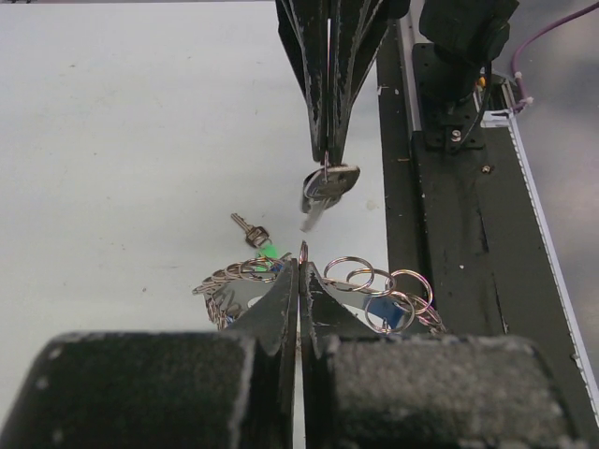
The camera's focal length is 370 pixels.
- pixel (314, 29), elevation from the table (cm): 27
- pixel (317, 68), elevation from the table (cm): 26
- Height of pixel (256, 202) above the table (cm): 0
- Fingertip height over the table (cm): 21
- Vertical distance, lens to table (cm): 34
